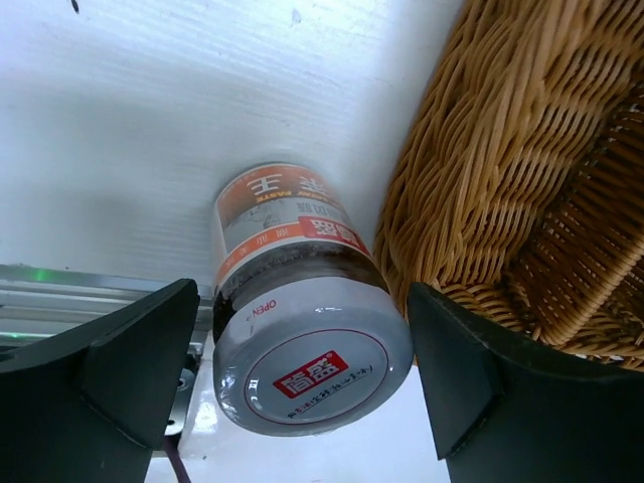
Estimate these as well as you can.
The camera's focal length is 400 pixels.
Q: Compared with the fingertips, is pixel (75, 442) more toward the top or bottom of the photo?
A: Bottom
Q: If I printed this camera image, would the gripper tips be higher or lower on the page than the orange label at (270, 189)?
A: Lower
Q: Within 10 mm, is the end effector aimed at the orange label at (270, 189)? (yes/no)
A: No
